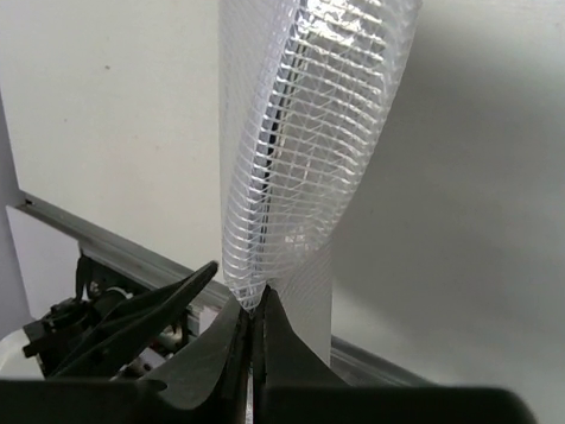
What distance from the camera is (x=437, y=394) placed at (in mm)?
33

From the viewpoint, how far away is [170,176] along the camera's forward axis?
0.505 meters

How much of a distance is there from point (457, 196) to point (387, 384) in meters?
0.191

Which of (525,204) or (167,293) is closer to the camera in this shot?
(167,293)

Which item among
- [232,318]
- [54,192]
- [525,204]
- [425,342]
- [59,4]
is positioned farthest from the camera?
[54,192]

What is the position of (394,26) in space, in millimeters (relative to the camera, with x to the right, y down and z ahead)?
(27, -45, 116)

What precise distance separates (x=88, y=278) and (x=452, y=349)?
518 mm

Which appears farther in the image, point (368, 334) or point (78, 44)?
point (78, 44)

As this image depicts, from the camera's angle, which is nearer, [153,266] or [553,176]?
[553,176]

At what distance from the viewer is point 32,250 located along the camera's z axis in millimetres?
746

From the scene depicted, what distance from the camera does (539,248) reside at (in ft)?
1.028

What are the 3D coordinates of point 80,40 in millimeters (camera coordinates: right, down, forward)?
(-227, -191, 530)

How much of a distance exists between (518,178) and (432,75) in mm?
90

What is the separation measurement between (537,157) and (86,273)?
23.43 inches

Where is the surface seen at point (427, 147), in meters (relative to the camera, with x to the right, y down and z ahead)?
(0.104, -0.045, 0.337)

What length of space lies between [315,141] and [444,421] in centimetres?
9.7

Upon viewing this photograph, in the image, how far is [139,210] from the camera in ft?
1.831

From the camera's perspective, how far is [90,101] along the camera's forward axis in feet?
1.806

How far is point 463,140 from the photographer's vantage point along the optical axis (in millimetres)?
323

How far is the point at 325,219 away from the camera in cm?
13.8

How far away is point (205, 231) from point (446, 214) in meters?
0.256

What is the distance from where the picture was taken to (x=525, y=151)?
0.302m

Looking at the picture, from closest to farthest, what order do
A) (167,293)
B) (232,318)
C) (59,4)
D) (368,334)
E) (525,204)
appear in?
(232,318)
(167,293)
(525,204)
(368,334)
(59,4)
